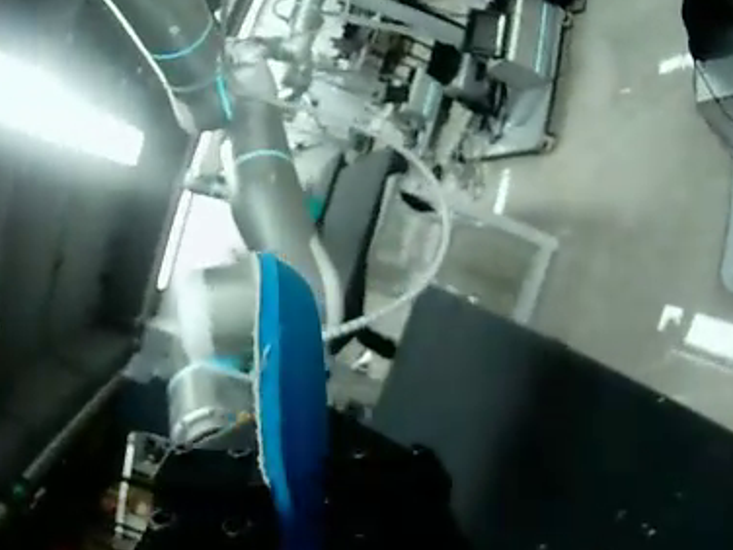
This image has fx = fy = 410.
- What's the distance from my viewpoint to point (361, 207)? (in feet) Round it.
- Approx. 5ft
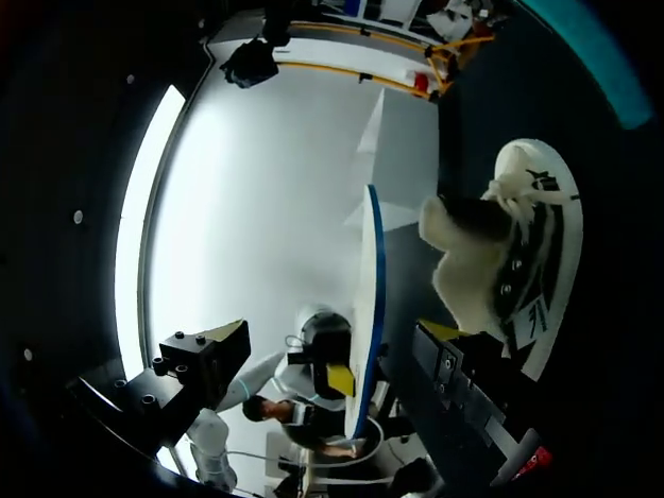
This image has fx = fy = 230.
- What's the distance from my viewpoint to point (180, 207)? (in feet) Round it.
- Approx. 5ft
